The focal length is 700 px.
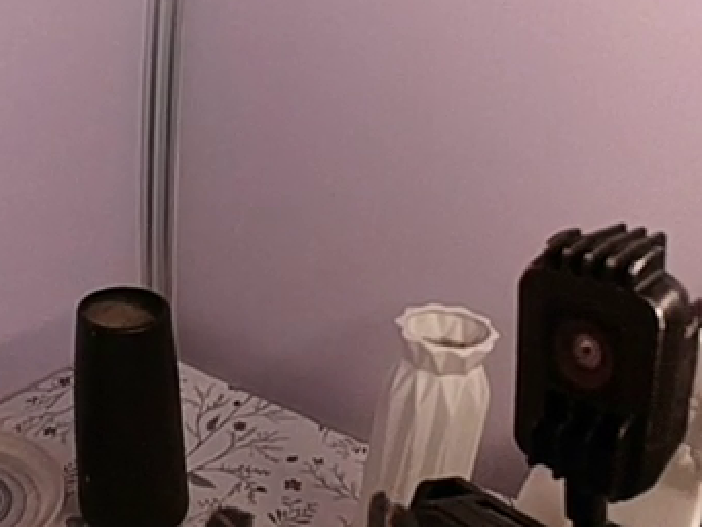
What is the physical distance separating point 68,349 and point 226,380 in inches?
8.21

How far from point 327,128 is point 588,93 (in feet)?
0.876

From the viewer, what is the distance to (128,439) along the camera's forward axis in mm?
514

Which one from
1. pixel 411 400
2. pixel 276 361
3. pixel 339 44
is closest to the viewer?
pixel 411 400

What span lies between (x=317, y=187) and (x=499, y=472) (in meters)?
0.359

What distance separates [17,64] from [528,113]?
48.5 centimetres

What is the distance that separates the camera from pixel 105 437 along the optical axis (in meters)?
0.511

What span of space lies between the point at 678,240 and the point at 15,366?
0.684m

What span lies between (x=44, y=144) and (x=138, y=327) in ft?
0.952

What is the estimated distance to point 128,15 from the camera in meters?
0.712

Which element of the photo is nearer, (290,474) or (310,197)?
(290,474)

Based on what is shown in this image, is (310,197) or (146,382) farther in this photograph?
(310,197)

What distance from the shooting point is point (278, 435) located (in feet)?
2.386

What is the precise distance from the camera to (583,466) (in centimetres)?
13.9

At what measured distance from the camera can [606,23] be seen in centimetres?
54.7

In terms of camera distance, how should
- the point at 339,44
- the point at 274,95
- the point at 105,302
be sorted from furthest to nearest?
the point at 274,95
the point at 339,44
the point at 105,302

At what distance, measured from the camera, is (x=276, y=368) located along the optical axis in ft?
2.757

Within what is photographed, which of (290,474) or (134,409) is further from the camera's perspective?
(290,474)

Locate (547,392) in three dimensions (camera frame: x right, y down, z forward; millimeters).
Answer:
(42, 28, 146)

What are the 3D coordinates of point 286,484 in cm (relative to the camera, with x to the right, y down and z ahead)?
(-6.1, 21.7, 66.0)

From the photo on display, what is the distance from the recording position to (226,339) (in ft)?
2.834

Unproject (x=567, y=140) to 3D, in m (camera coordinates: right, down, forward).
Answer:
(0.193, -0.106, 0.596)

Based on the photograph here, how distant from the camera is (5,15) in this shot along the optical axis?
569mm
